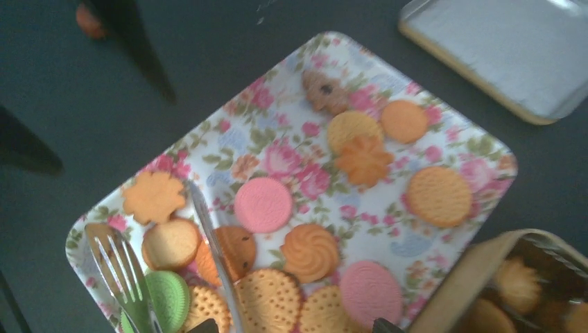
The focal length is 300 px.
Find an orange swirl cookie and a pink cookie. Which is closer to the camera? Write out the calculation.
Orange swirl cookie: pixel (309, 249), depth ≈ 20.8 cm
Pink cookie: pixel (264, 204), depth ≈ 22.9 cm
Comparison: 20.8 < 22.9
Closer to the camera: orange swirl cookie
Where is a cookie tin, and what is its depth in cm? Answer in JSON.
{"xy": [511, 43], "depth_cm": 30.6}
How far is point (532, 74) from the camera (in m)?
0.29
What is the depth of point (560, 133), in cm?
26.6
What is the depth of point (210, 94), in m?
0.28
